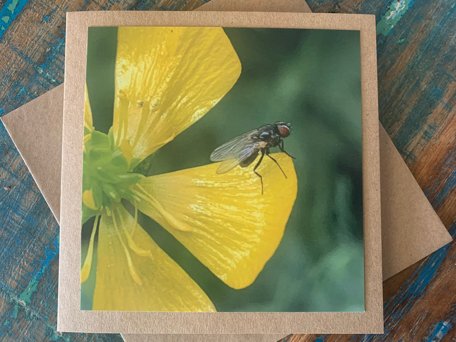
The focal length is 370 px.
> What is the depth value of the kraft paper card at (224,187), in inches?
Somewhere near 6.8 in.
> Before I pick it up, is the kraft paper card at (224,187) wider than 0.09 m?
yes
